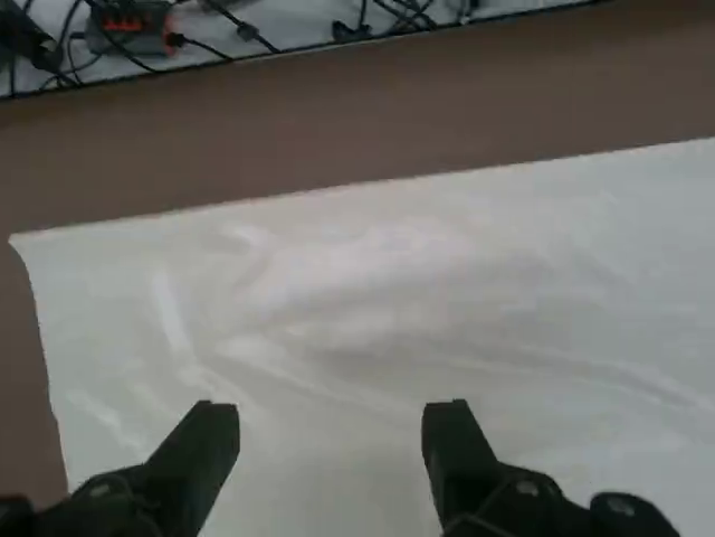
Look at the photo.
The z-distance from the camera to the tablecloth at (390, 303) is 0.526m.
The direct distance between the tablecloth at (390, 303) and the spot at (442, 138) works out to 0.208m.
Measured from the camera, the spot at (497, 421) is 0.523m away.
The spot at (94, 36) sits 0.516m from the camera.
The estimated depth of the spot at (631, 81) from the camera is 0.503m.
